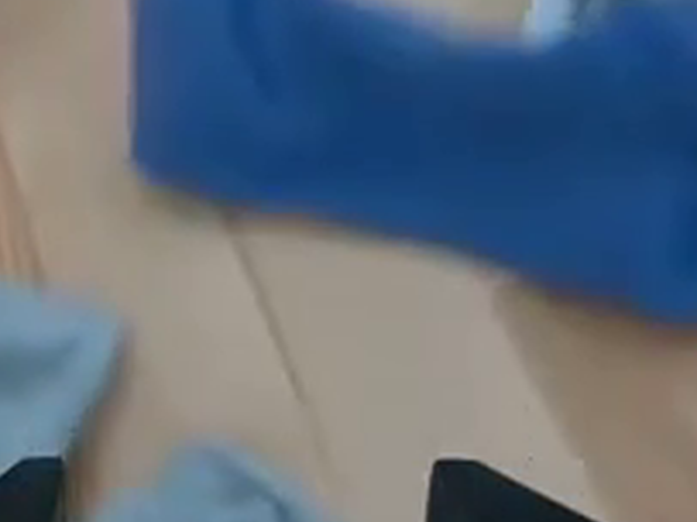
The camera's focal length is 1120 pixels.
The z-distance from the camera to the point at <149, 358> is 24cm.
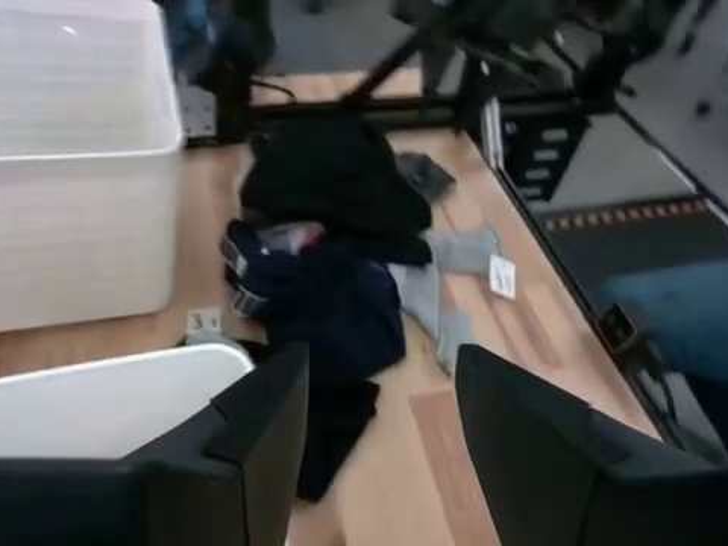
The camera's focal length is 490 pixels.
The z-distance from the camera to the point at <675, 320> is 89cm.
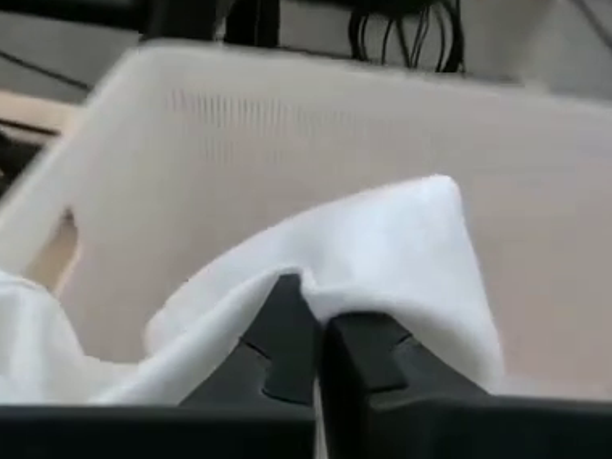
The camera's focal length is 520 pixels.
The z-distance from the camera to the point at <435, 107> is 28cm.
